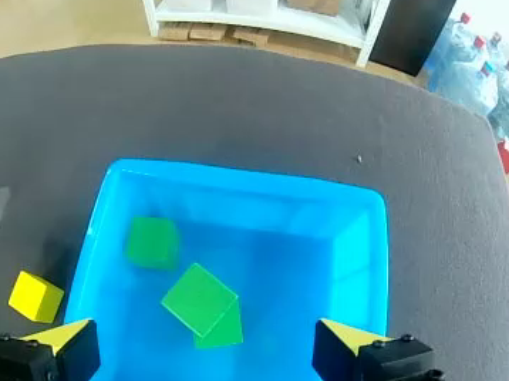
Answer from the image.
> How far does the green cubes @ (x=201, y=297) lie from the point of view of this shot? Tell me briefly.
From where the picture was taken, the green cubes @ (x=201, y=297) is about 14.9 centimeters away.
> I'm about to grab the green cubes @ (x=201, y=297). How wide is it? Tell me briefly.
The physical width of the green cubes @ (x=201, y=297) comes out to 3.0 centimeters.
